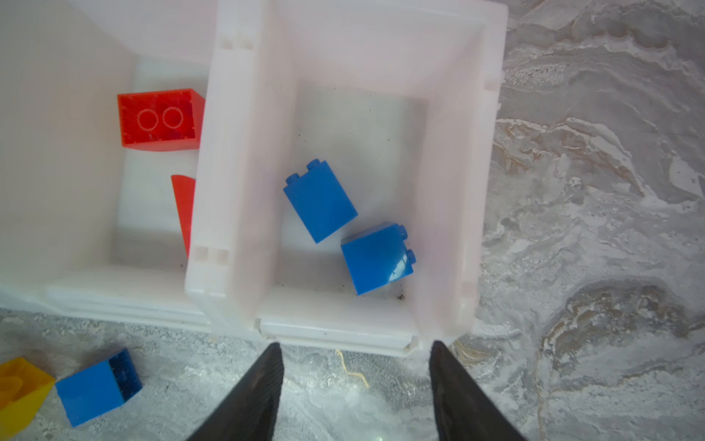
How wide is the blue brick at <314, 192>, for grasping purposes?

3.1 centimetres

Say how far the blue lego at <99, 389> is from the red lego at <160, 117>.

Roughly 17.9 centimetres in a straight line.

